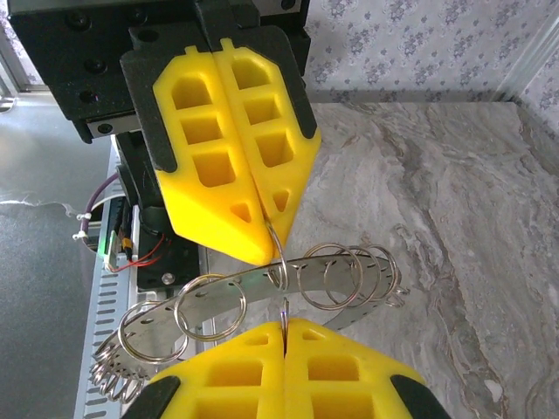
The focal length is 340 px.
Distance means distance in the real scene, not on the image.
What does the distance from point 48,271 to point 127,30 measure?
372 millimetres

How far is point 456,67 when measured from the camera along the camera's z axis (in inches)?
28.97

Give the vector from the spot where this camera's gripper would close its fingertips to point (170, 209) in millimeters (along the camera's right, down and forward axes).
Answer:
(-33, -36, 6)

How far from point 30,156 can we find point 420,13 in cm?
69.4

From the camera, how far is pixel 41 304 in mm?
362

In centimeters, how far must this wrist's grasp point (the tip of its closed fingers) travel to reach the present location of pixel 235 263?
33.6

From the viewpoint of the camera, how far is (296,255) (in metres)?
0.443

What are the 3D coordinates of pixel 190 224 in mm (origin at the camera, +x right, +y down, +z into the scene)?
(-27, 4, 102)

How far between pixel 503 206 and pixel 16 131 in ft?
2.533

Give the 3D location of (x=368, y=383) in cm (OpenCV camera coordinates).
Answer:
(1.6, 3.2, 6.1)

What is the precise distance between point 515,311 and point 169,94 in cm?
49.7

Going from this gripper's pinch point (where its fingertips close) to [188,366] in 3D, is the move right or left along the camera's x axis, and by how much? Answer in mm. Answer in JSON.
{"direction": "left", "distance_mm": 20}

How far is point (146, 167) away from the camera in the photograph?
0.332 m

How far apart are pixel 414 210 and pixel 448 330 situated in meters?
0.182

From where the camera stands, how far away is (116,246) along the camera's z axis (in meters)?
0.409

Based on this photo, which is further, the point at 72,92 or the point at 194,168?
the point at 72,92

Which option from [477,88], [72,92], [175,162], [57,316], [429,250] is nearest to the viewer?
[175,162]

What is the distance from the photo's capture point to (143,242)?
415 millimetres

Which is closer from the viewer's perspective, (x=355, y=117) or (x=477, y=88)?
(x=355, y=117)

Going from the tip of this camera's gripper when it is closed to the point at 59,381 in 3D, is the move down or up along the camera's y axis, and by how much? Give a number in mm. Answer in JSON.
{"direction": "down", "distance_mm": 128}

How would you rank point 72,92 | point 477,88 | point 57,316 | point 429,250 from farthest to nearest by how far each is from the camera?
1. point 477,88
2. point 429,250
3. point 57,316
4. point 72,92

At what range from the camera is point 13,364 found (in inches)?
12.77

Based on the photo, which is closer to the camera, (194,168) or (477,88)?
(194,168)

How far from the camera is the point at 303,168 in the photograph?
0.104 m

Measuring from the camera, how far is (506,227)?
0.520 meters

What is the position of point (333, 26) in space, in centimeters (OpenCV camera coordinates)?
(9.4, -33.0, 60.9)

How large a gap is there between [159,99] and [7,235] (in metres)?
0.430
